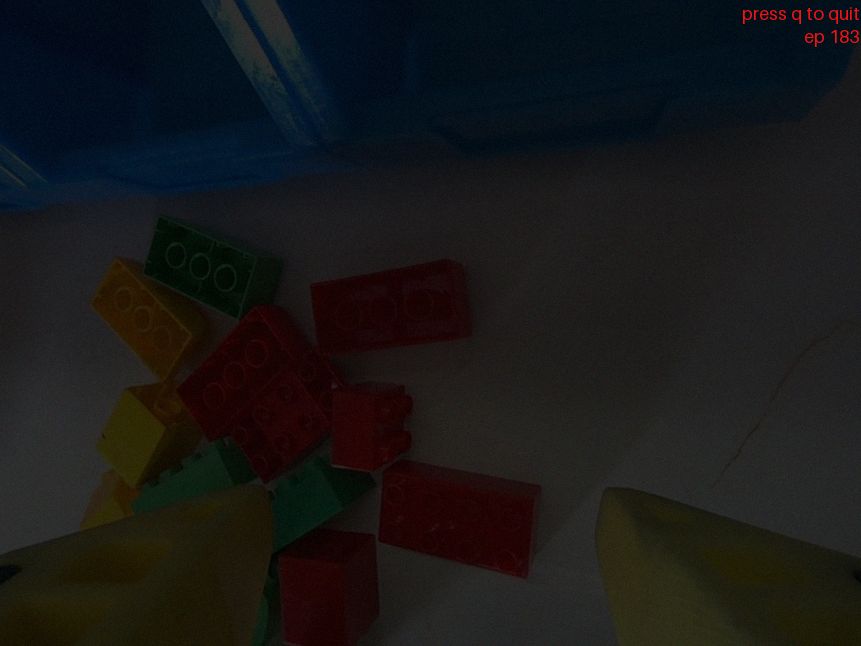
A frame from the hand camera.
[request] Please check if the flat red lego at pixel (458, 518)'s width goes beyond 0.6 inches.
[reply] Yes
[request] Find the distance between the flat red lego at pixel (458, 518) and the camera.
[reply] 8.2 inches, roughly.
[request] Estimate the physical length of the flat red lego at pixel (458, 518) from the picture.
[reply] 2.5 inches, roughly.
